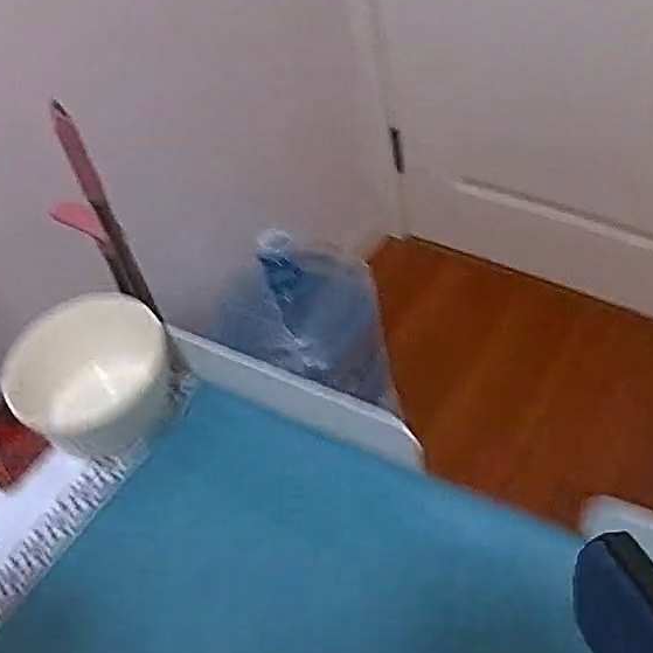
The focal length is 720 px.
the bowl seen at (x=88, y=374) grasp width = 11 cm
